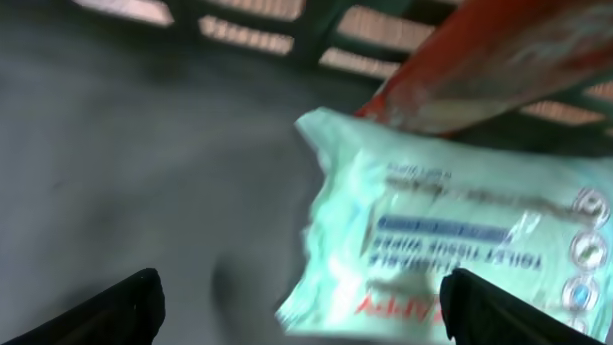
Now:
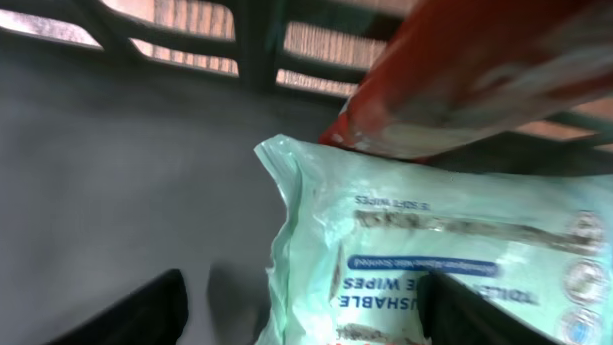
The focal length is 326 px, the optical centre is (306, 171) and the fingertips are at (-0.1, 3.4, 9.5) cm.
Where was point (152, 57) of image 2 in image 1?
[212, 35]
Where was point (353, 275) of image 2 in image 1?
[383, 233]
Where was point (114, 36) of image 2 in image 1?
[188, 13]
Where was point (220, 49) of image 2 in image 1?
[282, 27]
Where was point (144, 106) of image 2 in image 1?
[197, 80]
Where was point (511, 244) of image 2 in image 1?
[525, 214]
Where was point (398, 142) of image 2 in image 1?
[430, 117]
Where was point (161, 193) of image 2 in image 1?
[208, 161]
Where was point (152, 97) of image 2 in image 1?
[205, 72]
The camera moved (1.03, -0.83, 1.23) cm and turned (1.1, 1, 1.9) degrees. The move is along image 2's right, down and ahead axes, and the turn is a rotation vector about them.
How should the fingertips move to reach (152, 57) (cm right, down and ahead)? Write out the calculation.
Same point in image 1: (212, 35)
Lens distortion: small
Corrected for the turn = (212, 35) rotated by (-1.1, -1, -1.9) degrees = (202, 45)
Disparity in x = 202 − 152 = 50 px
Pixels from centre = 202 − 306 = -104 px
Depth = (focal length × move right − pixels from centre × move ahead) ÷ disparity = (326 × 1.03 − (-104) × 1.23) ÷ 50 = (335.78 − (-127.92)) ÷ 50 = 463.7 ÷ 50 = 9.3 cm
Right of the camera = (x − centre x) × depth ÷ focal length = (152 − 306) × 9.3 ÷ 326 = -4.4 cm
Down from the camera = (y − centre y) × depth ÷ focal length = (57 − 171) × 9.3 ÷ 326 = -3.3 cm
From the fingertips = (right, down, depth) − fingertips = (-4.4, -3.3, 9.3) − (-0.1, 3.4, 9.5) = (-4.3, -6.7, -0.2) cm
Is that point where the fingertips would close? no
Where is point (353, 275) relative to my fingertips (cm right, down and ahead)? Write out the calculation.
Same point in image 1: (383, 233)
Lens distortion: small
Corrected for the turn = (383, 233) rotated by (-1.1, -1, -1.9) degrees = (379, 237)
Disparity in y = 237 − 275 = -38 px
Pixels from centre = 237 − 171 = 66 px
Depth = (focal length × move down − pixels from centre × move ahead) ÷ disparity = (326 × (-0.83) − 66 × 1.23) ÷ (-38) = (-270.58 − 81.18) ÷ (-38) = -351.76 ÷ (-38) = 9.3 cm
Right of the camera = (x − centre x) × depth ÷ focal length = (353 − 306) × 9.3 ÷ 326 = 1.3 cm
Down from the camera = (y − centre y) × depth ÷ focal length = (275 − 171) × 9.3 ÷ 326 = 3.0 cm
From the fingertips = (right, down, depth) − fingertips = (1.3, 3.0, 9.3) − (-0.1, 3.4, 9.5) = (1.4, -0.4, -0.2) cm
Is that point where the fingertips would close? yes
